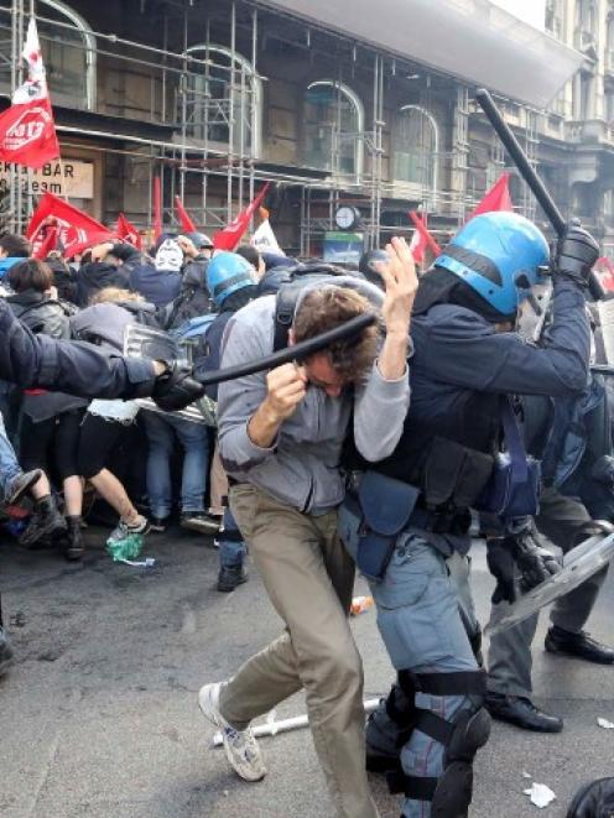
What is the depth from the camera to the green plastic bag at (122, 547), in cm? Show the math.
Edges: (106, 547), (143, 547)
True size parallel to the image plane ≈ 21.3 cm
Size in pixels = 143 - 106 = 37 px
Focal length ≈ 960 px
Distance = focal length * true size / size in pixels = 960 * 21.3 / 37 = 552.6 cm
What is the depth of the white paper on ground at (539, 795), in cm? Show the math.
Edges: (531, 783), (550, 804)
True size parallel to the image plane ≈ 9.1 cm
Size in pixels = sqrt((550 - 531)^2 + (804 - 783)^2) = 28 px
Distance = focal length * true size / size in pixels = 960 * 9.1 / 28 = 312.0 cm
